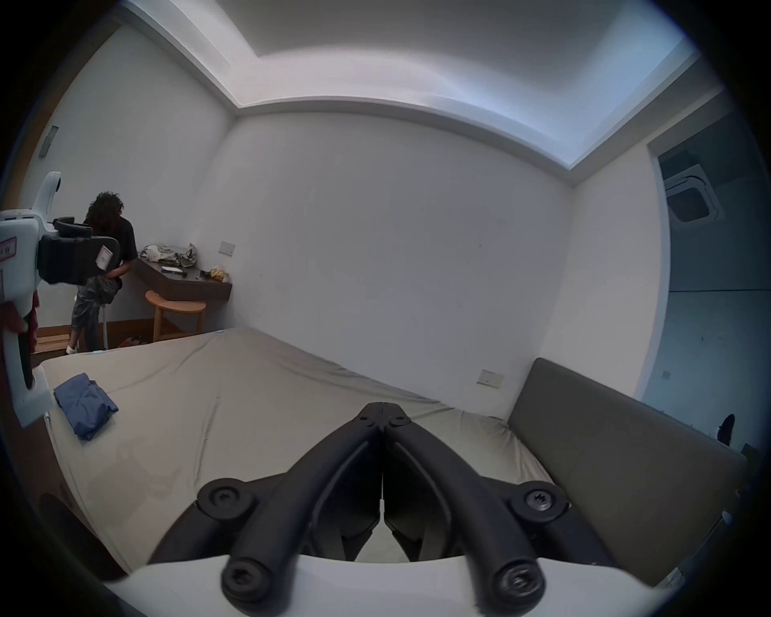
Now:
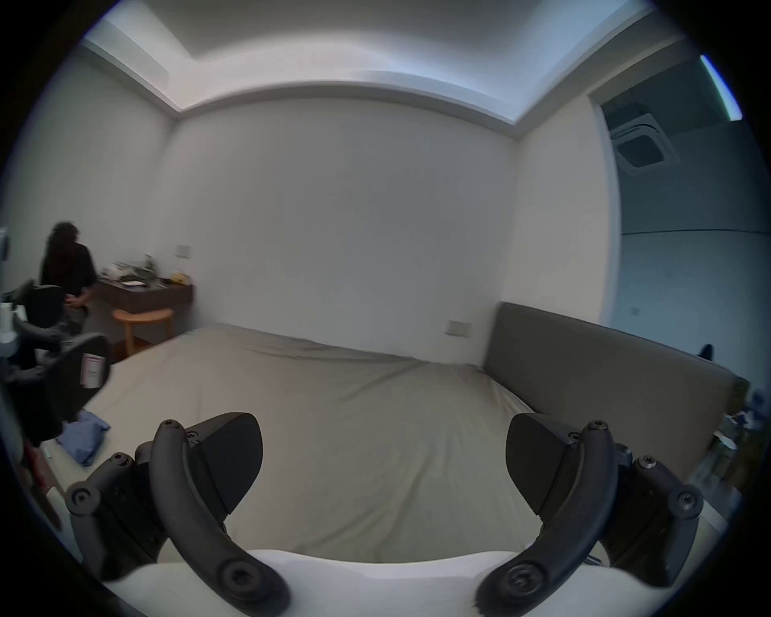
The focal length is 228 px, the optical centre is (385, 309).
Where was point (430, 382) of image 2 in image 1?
[451, 430]
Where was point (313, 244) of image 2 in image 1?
[357, 269]
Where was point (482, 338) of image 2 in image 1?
[512, 391]
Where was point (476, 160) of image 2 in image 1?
[532, 206]
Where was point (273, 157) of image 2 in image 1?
[330, 174]
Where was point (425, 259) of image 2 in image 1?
[468, 302]
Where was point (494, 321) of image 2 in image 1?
[526, 376]
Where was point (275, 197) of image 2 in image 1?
[326, 215]
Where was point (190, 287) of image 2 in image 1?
[229, 286]
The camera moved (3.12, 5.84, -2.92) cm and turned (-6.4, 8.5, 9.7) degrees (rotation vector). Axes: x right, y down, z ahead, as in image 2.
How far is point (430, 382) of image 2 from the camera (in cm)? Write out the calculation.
In image 1: (451, 430)
Lens distortion: too large to triangulate
Depth by eye ≈ 119.1 cm
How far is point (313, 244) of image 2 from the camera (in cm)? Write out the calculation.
In image 1: (357, 269)
Lens distortion: small
With the camera's turn undone = (357, 269) rotated by (6.4, -8.5, -9.7) degrees = (312, 249)
Disparity in y = 249 - 244 = 5 px, too small to triangulate
Depth by eye ≈ 138.1 cm
